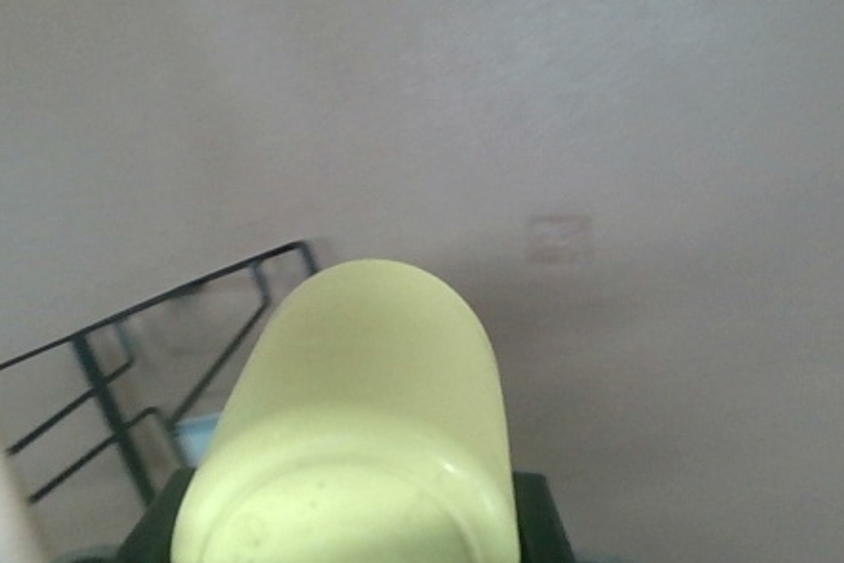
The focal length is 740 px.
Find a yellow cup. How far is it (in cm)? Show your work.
Position in the image: (346, 539)
Edges: (195, 477), (508, 477)
Span in the image = 508 - 195 = 313 px
True span ≈ 5.4 cm
Distance = focal length · true span / span in the image = 740 · 5.4 / 313 = 12.8 cm
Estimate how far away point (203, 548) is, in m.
0.122
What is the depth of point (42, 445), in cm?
38.3
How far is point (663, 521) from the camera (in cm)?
35.7
